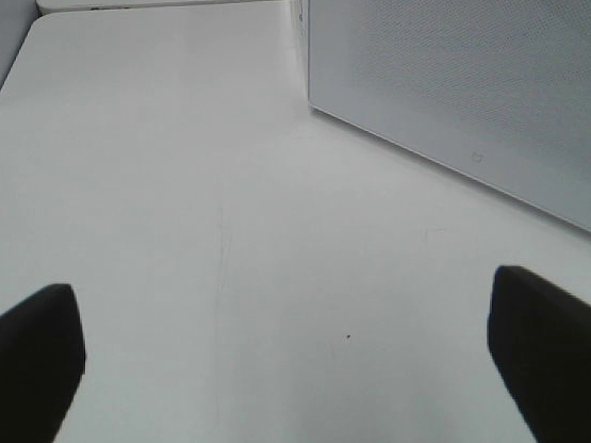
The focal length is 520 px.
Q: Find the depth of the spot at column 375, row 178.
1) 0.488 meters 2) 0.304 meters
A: 1
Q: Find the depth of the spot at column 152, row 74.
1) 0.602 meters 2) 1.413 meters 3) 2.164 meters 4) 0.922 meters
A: 1
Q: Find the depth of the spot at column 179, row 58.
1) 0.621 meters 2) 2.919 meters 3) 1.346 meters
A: 1
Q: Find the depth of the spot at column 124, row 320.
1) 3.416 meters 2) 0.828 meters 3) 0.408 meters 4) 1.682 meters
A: 3
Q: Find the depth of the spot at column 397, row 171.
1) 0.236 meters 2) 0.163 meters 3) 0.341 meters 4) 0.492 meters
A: 4
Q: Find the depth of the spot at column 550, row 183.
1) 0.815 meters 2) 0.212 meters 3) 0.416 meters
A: 3
